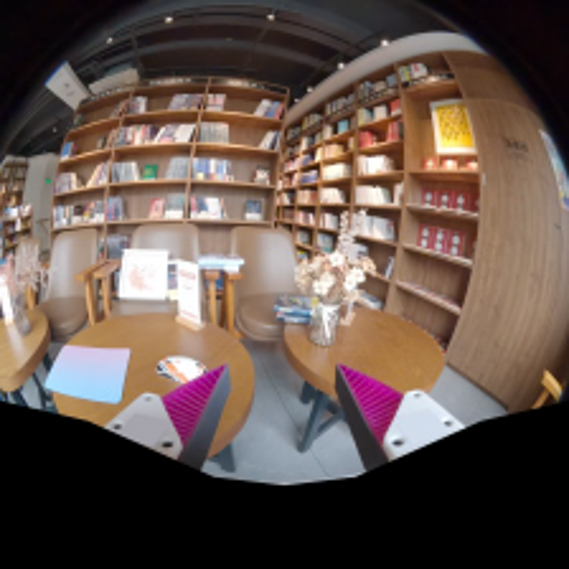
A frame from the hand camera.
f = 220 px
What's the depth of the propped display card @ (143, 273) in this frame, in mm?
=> 1036 mm
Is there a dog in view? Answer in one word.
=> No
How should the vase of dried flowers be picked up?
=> Grip the vase gently around its body and keep it upright, without squeezing the brittle flowers.
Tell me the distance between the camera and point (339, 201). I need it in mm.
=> 2768 mm
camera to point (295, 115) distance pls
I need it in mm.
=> 3275 mm
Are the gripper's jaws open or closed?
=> The gripper's jaws are open.
